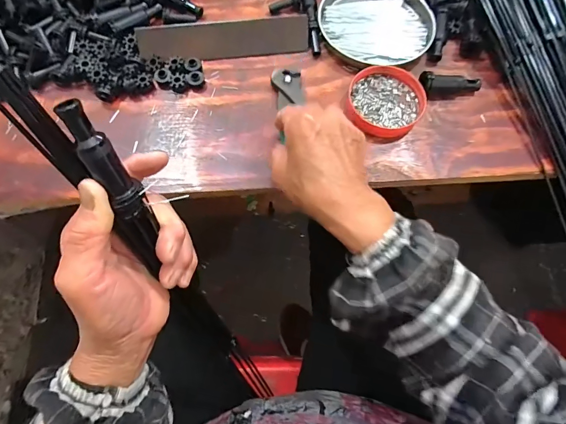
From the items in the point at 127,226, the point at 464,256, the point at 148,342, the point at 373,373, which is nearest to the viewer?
the point at 127,226

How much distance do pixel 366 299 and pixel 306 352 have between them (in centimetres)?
29.4

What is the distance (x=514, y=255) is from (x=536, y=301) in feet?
0.469

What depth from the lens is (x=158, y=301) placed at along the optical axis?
25.8 centimetres

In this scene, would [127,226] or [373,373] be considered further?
[373,373]

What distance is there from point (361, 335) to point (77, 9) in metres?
0.531

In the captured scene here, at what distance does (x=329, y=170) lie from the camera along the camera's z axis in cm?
27.5

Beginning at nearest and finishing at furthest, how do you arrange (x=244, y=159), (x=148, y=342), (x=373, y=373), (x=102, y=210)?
(x=102, y=210)
(x=148, y=342)
(x=244, y=159)
(x=373, y=373)

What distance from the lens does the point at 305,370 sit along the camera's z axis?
20.32 inches

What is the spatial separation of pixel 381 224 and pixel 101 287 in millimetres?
202

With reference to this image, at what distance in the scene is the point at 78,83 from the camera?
0.387m

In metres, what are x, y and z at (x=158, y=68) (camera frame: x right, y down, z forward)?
(-0.137, -0.158, 0.384)

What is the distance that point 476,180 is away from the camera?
0.369 metres

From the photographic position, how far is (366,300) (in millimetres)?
264

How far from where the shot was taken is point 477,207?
3.768ft

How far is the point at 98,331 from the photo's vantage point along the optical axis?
21.7 centimetres

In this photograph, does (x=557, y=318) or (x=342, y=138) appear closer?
(x=342, y=138)

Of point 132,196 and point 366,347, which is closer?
point 132,196

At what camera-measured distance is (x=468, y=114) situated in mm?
399

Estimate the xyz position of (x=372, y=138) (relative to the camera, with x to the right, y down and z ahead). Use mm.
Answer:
(95, -78, 380)

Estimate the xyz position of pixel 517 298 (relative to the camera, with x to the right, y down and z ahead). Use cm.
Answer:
(73.4, 27.0, 114.3)

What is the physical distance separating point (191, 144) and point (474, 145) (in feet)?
0.986

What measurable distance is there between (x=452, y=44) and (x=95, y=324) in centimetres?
47.0
